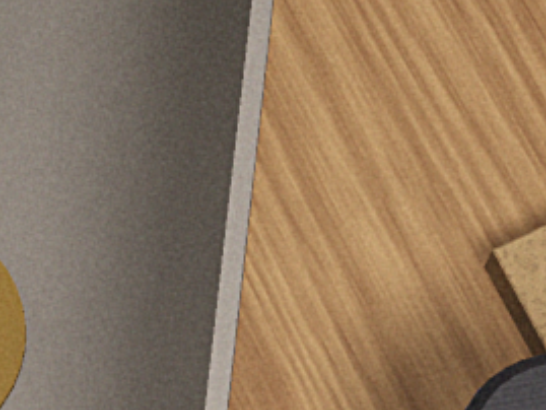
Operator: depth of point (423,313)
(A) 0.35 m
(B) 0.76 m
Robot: B
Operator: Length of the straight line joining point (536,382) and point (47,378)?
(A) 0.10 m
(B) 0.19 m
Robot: B
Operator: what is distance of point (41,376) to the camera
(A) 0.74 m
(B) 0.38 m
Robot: A
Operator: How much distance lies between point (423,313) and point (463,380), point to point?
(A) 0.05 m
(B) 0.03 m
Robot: B
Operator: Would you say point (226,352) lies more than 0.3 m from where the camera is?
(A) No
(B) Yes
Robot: B
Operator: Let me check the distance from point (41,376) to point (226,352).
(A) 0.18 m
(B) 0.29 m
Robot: A
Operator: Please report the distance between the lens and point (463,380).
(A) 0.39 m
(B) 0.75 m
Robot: B
